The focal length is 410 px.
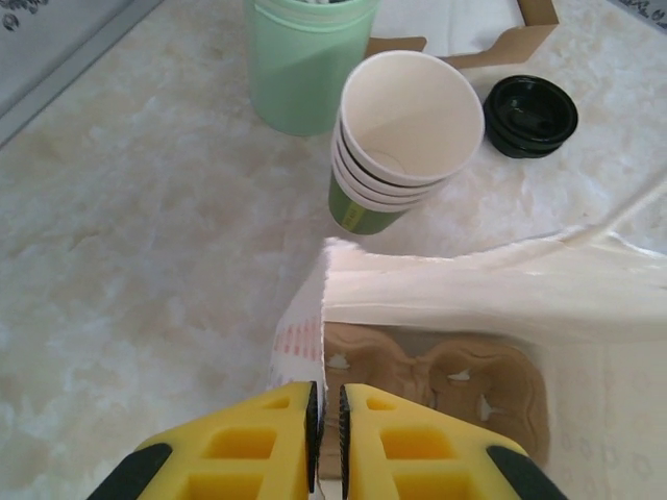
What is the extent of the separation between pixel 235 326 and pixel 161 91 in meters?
0.244

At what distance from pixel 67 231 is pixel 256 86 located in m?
0.210

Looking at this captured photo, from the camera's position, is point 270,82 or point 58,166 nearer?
point 270,82

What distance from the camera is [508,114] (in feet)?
1.363

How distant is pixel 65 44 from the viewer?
405 millimetres

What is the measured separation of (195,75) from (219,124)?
6.1 cm

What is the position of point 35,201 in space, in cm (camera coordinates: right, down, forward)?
(-25.7, -4.6, 35.9)

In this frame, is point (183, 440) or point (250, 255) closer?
point (183, 440)

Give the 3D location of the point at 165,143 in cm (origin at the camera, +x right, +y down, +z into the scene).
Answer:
(-15.3, -10.5, 38.8)

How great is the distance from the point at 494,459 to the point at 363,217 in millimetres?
263

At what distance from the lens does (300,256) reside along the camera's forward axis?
0.375m

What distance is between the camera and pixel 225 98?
40.8 centimetres

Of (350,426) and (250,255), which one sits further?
(250,255)

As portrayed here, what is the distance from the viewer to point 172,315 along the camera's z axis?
0.348 meters

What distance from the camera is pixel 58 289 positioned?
0.342 metres

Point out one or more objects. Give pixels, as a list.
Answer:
- paper bag (296, 339)

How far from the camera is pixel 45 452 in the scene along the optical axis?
31.1cm

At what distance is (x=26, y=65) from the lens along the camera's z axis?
386 mm
